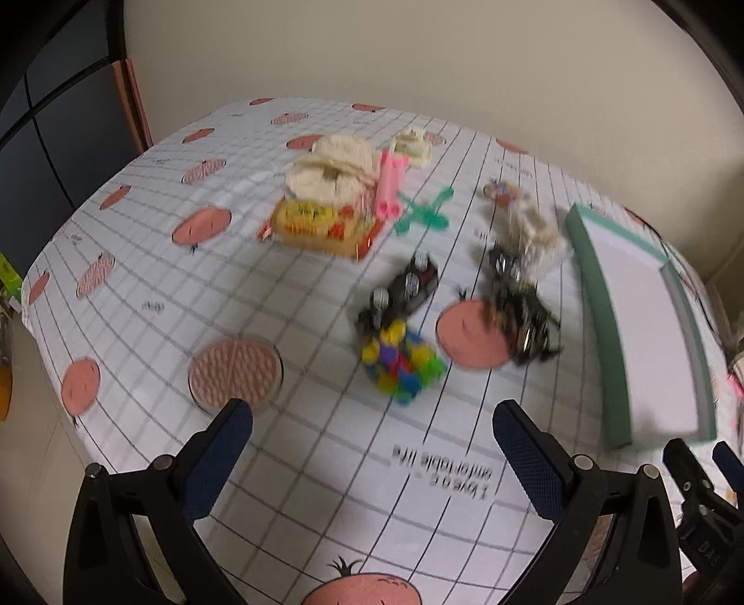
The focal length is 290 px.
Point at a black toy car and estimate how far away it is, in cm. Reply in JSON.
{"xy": [391, 303], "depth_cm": 17.8}
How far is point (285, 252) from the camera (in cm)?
23.8
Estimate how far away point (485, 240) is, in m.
0.260
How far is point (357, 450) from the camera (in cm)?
15.9
